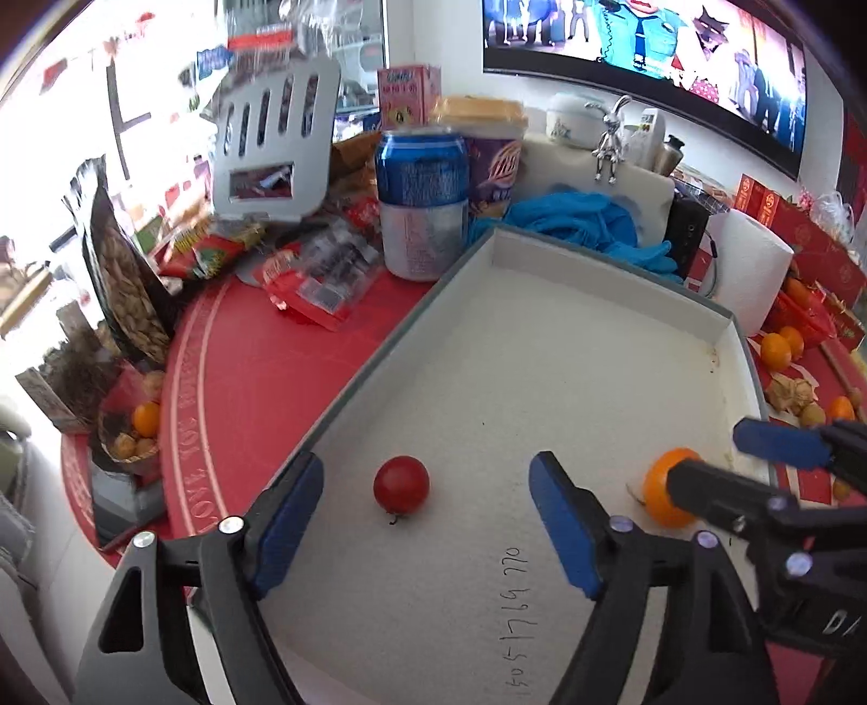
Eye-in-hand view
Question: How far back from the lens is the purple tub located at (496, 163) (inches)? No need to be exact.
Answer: 8

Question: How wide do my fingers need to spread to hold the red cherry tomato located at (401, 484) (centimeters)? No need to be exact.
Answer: 2

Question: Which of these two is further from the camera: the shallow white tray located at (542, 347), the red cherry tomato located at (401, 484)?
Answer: shallow white tray

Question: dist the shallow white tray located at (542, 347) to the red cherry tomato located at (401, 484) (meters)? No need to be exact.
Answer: 0.12

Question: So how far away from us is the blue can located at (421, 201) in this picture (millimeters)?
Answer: 190

